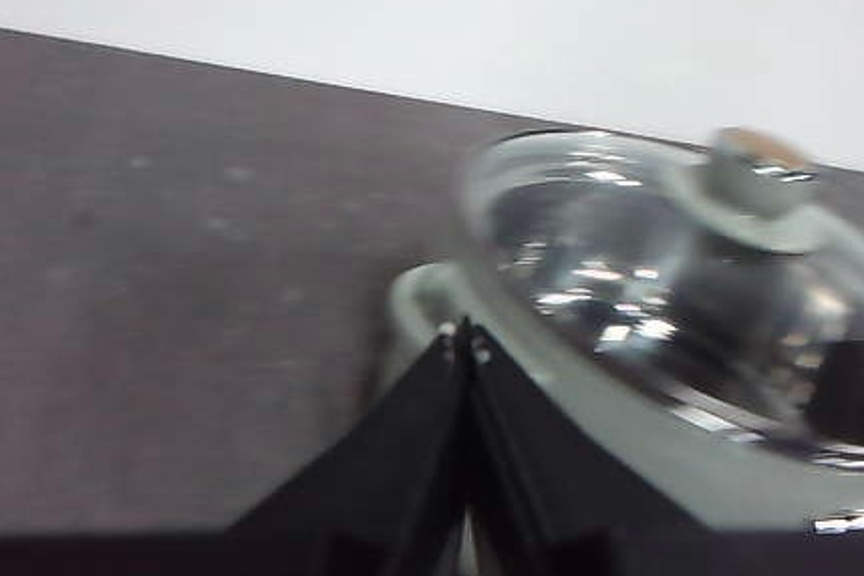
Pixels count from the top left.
The pot at <611, 425> - right of the hand or not?
A) No B) Yes
B
With 24 cm more along my pointing direction, would I still be short of the pot at <611, 425>?
A) Yes B) No
B
